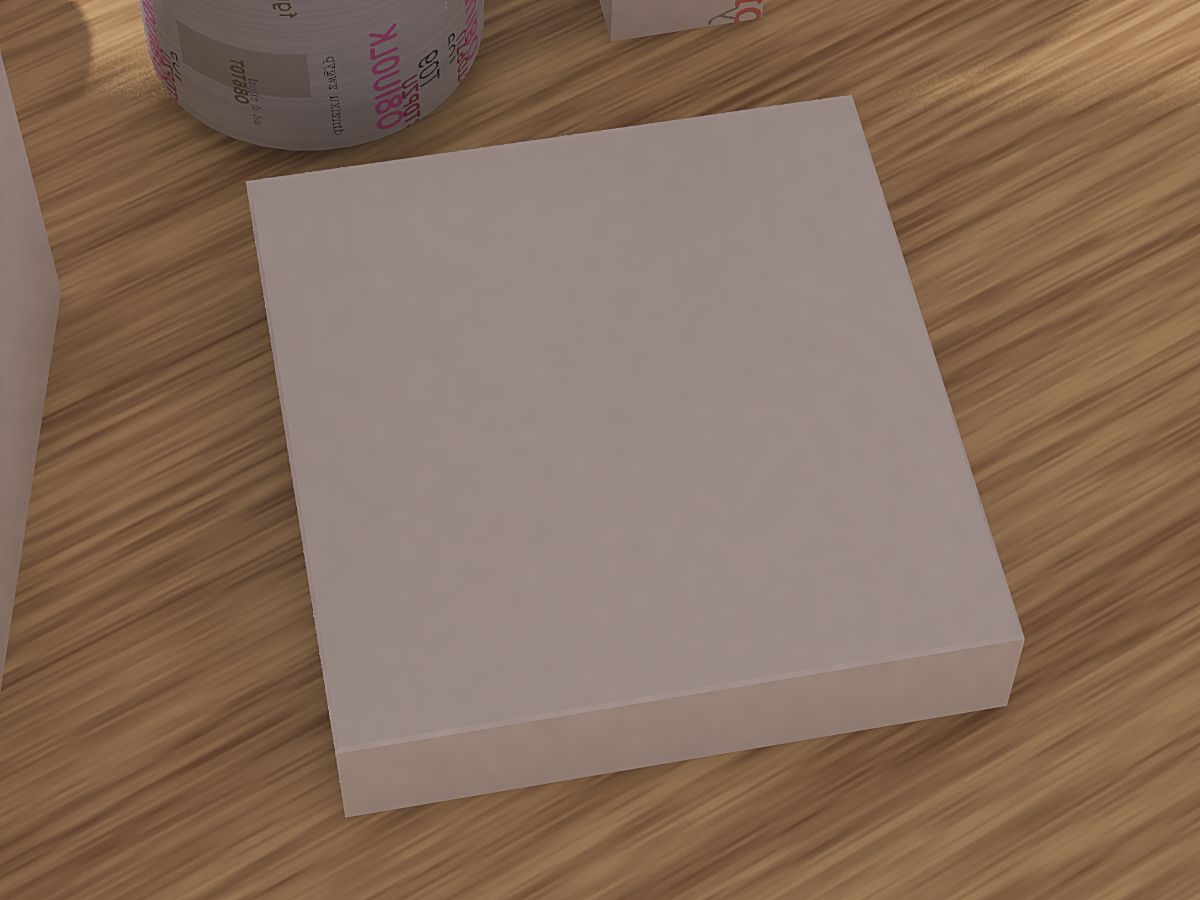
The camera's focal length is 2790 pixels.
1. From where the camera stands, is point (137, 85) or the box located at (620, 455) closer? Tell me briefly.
The nearer one is the box located at (620, 455).
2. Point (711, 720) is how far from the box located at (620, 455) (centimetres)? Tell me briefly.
Estimated: 5.6 cm.
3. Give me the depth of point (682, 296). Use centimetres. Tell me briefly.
Close to 57.1 cm.
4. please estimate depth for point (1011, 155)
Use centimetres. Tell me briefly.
Roughly 62.9 cm.
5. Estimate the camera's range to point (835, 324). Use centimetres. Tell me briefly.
Approximately 56.8 cm.
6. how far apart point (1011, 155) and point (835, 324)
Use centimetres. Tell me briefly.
Around 8.6 cm.
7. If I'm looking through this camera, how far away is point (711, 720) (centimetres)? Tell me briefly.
Roughly 53.1 cm.
